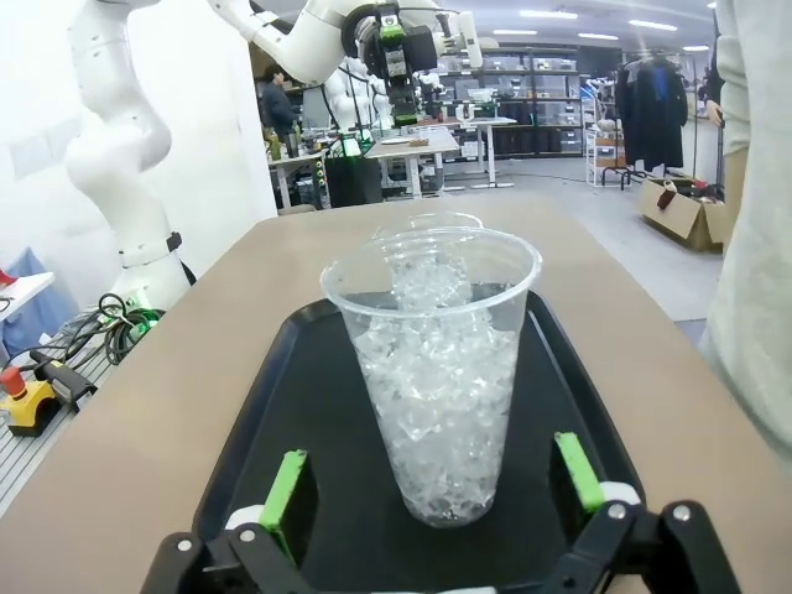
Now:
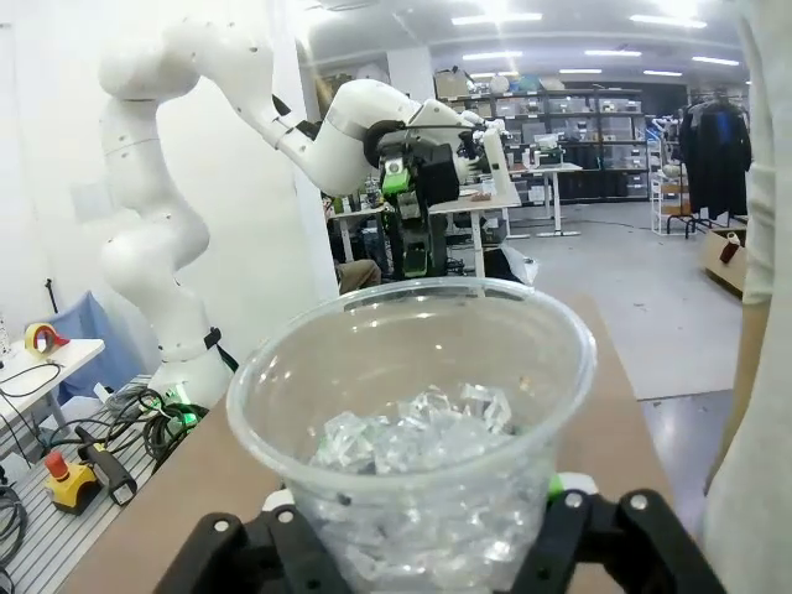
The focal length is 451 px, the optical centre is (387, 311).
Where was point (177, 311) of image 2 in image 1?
[141, 210]
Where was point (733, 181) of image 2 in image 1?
[669, 135]
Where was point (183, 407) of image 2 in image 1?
[145, 312]
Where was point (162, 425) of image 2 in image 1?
[124, 332]
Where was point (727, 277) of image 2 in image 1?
[664, 222]
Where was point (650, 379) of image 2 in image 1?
hidden
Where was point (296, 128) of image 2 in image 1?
[271, 24]
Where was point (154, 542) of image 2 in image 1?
[137, 408]
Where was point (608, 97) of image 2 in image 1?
[542, 55]
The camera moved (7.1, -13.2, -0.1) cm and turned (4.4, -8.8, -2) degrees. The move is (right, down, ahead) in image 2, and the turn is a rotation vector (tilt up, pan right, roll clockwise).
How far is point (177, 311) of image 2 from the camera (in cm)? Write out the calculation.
Match in image 1: (141, 210)
Lens distortion: too large to triangulate
Estimated depth ≈ 76.8 cm
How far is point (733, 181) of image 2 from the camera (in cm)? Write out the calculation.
Match in image 1: (669, 135)
Lens distortion: too large to triangulate
Estimated depth ≈ 300.4 cm
